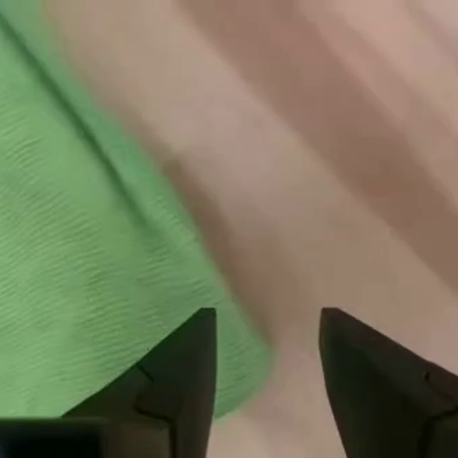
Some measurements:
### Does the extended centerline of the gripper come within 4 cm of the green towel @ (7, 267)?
No.

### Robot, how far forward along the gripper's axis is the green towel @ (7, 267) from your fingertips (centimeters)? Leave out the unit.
4.6

